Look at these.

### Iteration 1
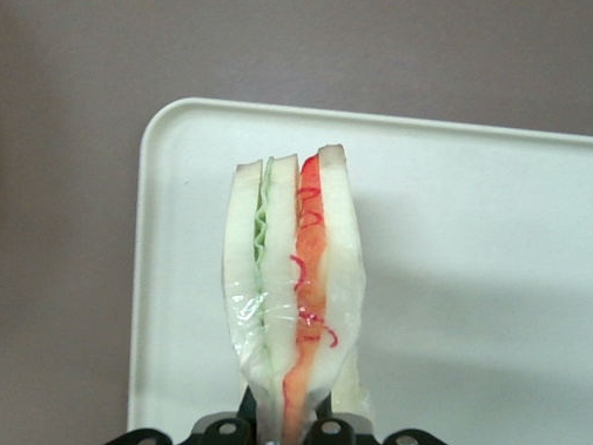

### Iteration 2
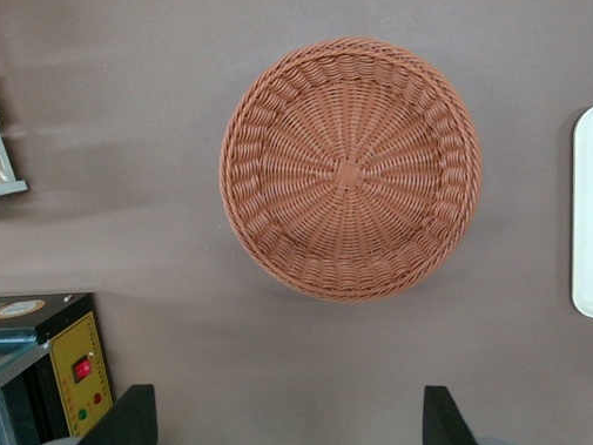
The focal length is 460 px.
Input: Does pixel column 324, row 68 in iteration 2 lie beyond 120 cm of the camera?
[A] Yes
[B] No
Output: [B] No
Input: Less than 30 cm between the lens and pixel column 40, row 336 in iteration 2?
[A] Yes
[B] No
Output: [B] No
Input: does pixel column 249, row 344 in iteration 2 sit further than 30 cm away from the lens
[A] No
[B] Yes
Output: [B] Yes
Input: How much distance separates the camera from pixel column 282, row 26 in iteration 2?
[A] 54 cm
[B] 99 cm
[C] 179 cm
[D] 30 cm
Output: [A] 54 cm
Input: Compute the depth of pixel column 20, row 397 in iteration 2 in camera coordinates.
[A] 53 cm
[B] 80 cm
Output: [A] 53 cm
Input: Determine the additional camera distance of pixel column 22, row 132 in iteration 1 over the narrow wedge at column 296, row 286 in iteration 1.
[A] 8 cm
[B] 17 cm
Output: [B] 17 cm
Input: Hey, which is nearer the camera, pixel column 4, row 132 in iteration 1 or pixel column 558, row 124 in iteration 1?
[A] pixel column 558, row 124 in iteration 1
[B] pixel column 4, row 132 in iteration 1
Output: [A] pixel column 558, row 124 in iteration 1
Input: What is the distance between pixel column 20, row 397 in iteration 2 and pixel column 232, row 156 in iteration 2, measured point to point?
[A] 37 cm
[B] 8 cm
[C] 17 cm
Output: [A] 37 cm
